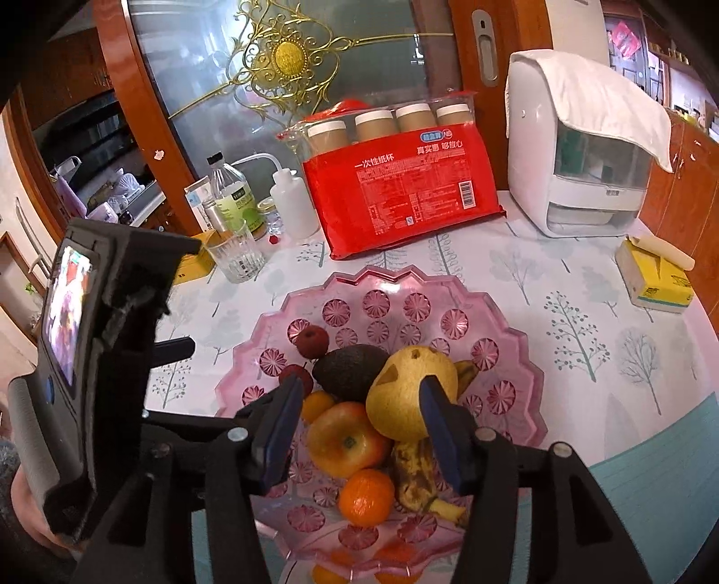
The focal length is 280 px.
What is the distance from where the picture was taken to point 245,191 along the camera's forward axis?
1.488ft

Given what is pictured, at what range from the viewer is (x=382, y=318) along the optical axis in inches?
11.40

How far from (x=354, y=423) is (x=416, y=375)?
0.207 ft

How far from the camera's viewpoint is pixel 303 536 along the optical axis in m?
0.142

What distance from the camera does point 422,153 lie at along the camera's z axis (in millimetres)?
328

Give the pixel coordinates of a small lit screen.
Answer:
(68, 315)

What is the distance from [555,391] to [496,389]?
0.090 m

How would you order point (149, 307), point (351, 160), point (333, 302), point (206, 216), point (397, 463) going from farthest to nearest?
point (206, 216) → point (351, 160) → point (333, 302) → point (397, 463) → point (149, 307)

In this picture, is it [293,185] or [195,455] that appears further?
[293,185]

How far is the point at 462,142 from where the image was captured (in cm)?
32.6

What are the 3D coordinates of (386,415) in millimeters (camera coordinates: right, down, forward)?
(18, 72, 176)

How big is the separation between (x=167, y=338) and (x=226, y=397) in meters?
0.277

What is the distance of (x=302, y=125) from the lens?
1.032 ft

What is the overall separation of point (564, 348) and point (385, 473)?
23.3 centimetres

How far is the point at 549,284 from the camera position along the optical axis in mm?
304

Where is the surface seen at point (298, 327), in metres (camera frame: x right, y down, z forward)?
(-0.065, 0.019, 0.284)

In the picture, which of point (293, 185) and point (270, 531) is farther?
point (293, 185)

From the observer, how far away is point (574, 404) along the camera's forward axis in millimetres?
204
